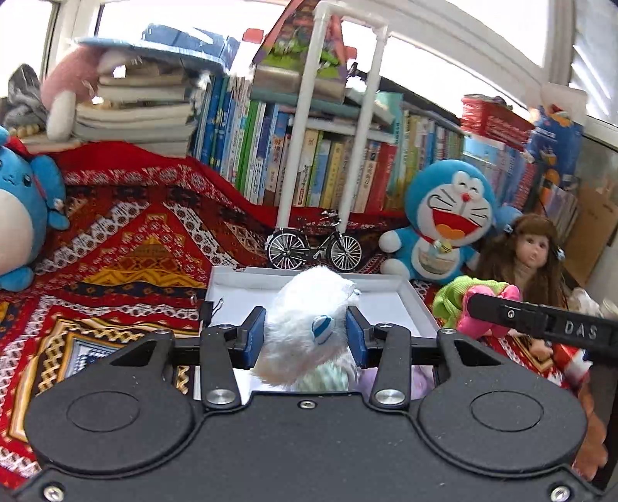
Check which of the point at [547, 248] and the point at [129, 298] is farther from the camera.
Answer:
point at [547, 248]
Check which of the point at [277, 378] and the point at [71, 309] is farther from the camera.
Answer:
point at [71, 309]
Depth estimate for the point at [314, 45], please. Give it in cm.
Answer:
38.3
